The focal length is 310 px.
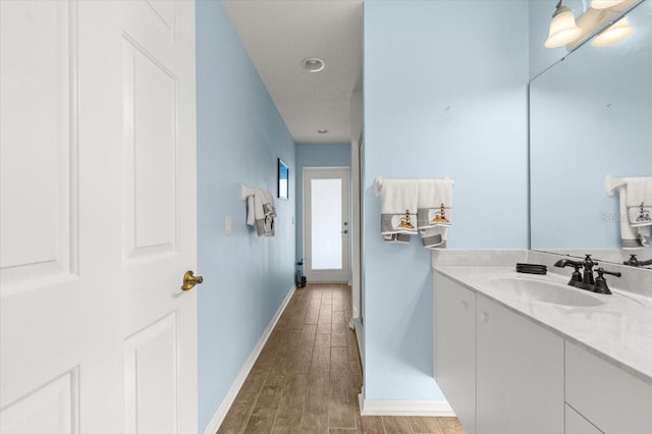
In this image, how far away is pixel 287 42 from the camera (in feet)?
7.32

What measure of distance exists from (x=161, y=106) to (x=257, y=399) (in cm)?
180

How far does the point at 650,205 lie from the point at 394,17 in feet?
5.02

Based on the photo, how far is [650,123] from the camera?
113 cm

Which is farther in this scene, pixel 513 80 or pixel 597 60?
pixel 513 80

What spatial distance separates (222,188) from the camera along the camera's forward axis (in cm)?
183

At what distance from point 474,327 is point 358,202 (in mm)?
2251

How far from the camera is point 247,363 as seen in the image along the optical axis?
7.39 ft

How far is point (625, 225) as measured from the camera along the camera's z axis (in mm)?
1250

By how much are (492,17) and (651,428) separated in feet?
6.62

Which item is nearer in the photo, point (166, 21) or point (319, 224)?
point (166, 21)

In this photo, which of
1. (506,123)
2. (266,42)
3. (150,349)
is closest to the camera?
(150,349)

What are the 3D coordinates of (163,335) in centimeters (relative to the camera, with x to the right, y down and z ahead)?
(-47, 34, 90)

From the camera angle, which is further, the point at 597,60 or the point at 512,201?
the point at 512,201

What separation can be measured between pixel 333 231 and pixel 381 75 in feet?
12.4

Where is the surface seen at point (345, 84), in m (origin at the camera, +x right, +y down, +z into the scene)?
(0.19, -1.26, 2.94)

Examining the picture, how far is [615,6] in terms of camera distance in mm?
1286

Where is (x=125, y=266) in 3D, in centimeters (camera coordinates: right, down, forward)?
(-47, 12, 74)

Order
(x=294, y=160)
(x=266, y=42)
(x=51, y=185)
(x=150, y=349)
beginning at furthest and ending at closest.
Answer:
(x=294, y=160), (x=266, y=42), (x=150, y=349), (x=51, y=185)

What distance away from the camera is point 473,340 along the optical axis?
1.29 metres

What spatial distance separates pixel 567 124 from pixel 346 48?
5.03 ft

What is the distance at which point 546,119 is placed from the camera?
169 centimetres

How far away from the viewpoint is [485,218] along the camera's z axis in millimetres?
1814
